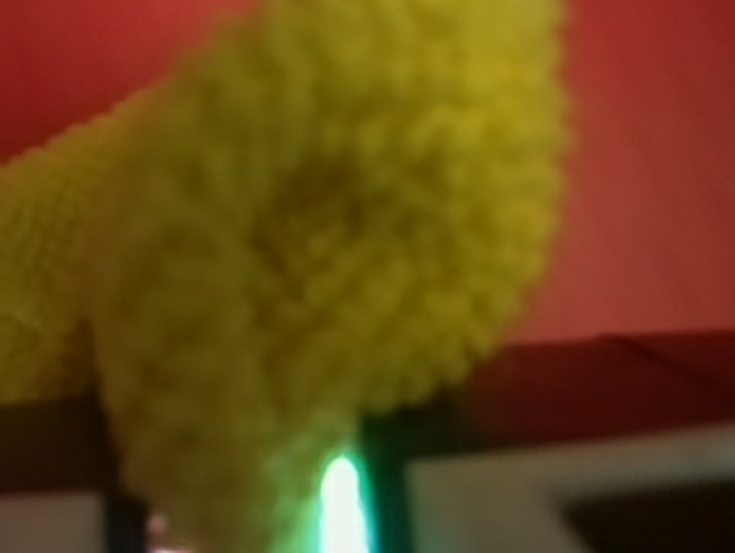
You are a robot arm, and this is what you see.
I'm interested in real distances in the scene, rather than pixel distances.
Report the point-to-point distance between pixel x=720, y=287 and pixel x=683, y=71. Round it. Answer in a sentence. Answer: I'd say 3 cm.
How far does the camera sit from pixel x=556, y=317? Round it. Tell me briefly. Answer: Depth: 11 cm.
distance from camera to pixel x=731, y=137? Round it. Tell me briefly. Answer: About 11 cm.
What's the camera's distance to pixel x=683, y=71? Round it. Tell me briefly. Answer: Maybe 11 cm.
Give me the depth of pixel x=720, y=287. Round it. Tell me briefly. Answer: Maybe 11 cm.
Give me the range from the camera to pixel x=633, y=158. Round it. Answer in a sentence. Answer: It's 11 cm away.
